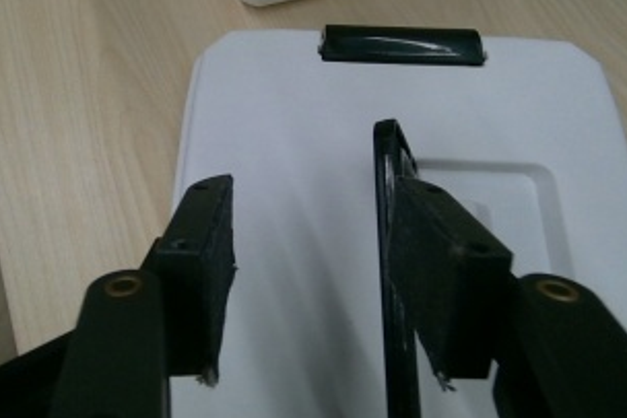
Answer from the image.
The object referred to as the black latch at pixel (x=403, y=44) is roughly 66 millimetres long.
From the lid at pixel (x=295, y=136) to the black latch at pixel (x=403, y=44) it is 61 millimetres.
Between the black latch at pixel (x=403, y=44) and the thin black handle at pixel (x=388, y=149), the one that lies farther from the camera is the black latch.
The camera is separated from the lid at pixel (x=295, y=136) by 175 millimetres.
